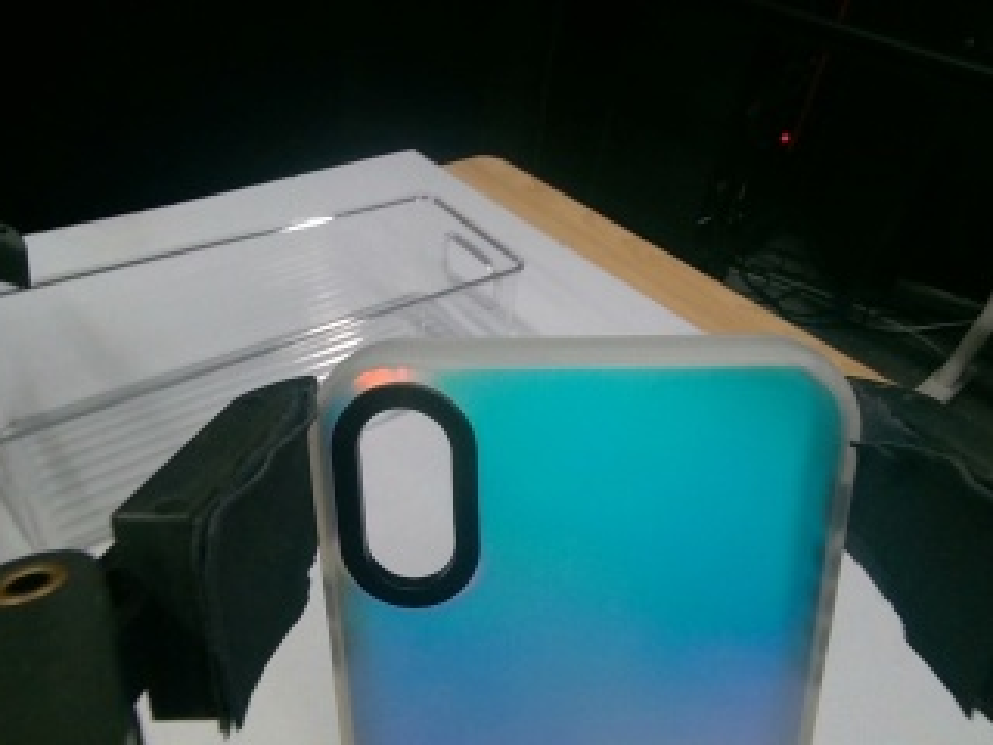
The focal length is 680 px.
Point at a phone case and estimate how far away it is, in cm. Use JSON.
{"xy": [628, 492], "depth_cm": 8.2}
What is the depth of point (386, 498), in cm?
32.7
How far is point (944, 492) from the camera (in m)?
0.070
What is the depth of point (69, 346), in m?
0.373
